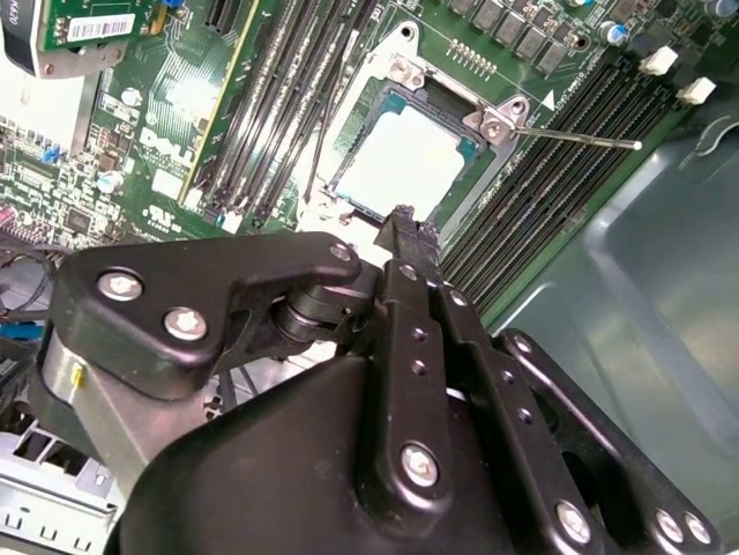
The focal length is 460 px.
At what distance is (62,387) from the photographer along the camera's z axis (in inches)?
2.88

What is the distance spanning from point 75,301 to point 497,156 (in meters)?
0.182

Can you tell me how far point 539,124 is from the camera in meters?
0.198

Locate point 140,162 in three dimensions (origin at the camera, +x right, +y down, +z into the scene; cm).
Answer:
(-11.0, -5.4, 22.0)

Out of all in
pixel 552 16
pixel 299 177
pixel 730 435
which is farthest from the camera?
pixel 299 177

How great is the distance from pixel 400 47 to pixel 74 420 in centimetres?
17.0

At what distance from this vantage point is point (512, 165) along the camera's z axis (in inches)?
8.20

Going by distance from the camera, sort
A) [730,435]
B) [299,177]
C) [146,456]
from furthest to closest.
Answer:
[299,177]
[730,435]
[146,456]

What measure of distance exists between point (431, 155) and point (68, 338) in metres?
0.163

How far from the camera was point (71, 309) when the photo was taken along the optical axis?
0.065 m

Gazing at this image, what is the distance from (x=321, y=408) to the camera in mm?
73

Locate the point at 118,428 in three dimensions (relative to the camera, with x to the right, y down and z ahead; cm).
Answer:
(-3.5, 2.2, 6.4)

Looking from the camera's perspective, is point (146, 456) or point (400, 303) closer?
point (146, 456)

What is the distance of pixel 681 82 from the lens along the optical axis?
0.171 m

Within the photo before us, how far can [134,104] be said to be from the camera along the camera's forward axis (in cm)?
20.3

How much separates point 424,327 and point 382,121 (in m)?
0.123

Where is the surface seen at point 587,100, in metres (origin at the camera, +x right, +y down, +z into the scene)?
(0.091, -0.072, 0.188)

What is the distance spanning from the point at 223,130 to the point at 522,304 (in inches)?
6.68

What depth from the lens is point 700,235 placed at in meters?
0.164

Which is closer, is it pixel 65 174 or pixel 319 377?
pixel 319 377

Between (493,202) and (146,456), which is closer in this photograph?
(146,456)

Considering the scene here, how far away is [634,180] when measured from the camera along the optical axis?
8.16 inches
